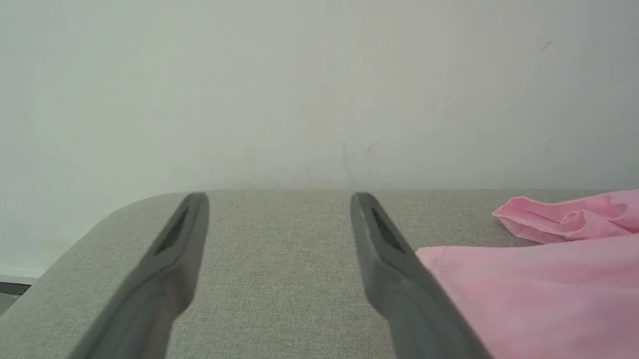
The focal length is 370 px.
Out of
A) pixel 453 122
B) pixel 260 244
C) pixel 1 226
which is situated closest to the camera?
pixel 260 244

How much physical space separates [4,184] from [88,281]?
544mm

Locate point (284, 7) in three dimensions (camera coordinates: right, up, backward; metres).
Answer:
(-0.043, 0.214, -0.437)

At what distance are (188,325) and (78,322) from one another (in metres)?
0.095

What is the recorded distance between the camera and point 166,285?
0.241ft

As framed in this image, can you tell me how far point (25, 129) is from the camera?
584 mm

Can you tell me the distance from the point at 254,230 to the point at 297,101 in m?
0.221

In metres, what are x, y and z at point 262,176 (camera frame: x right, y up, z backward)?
(-0.091, 0.004, -0.577)

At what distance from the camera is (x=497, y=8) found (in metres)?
0.412

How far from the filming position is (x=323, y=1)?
0.429m

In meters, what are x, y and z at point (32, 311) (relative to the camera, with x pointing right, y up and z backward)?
(-0.240, -0.112, -0.290)

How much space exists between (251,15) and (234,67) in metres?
0.075

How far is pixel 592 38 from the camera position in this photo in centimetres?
41.8

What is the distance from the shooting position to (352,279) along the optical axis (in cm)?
27.5

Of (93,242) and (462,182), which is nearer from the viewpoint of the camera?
(93,242)

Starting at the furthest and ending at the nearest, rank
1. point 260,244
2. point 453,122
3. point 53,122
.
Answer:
point 53,122
point 453,122
point 260,244

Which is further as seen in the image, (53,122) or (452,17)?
(53,122)

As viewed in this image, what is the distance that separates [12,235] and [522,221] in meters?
0.937

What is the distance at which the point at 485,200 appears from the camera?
370 mm

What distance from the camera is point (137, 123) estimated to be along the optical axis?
21.72 inches

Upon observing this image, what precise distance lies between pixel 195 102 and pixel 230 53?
0.096 m

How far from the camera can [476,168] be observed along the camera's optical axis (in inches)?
20.65

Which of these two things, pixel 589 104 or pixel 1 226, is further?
pixel 1 226
